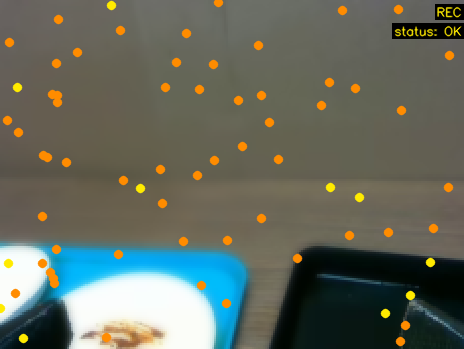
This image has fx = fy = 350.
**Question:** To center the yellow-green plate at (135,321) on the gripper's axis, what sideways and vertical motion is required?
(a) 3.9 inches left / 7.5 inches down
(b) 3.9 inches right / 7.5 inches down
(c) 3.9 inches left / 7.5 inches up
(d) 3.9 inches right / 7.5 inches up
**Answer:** a

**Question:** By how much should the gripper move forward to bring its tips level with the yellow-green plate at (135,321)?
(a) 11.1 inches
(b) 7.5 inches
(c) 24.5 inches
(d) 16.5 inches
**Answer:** b

